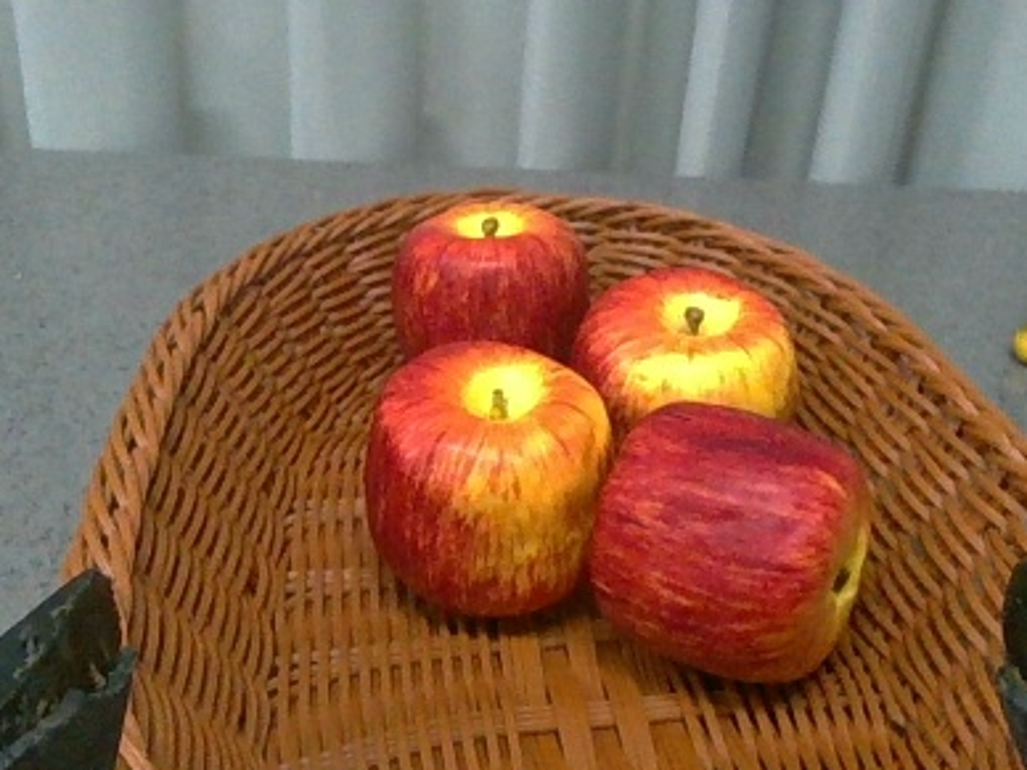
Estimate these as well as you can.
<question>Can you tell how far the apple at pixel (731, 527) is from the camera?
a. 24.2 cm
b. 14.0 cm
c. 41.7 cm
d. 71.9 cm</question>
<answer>a</answer>
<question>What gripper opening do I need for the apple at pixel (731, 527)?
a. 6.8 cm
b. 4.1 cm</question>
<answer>a</answer>
